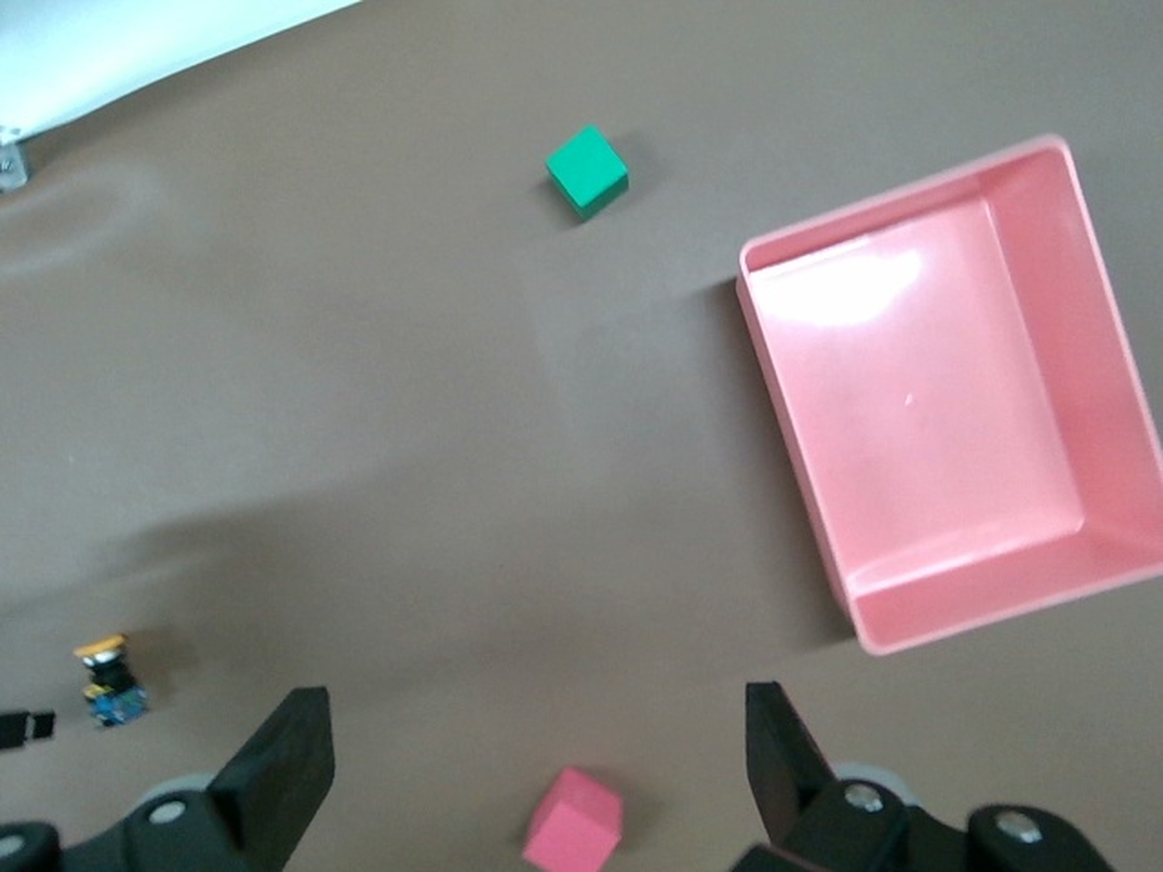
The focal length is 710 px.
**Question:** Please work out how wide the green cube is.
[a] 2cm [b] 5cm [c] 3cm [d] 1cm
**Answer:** b

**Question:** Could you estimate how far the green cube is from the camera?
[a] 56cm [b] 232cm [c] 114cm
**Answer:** a

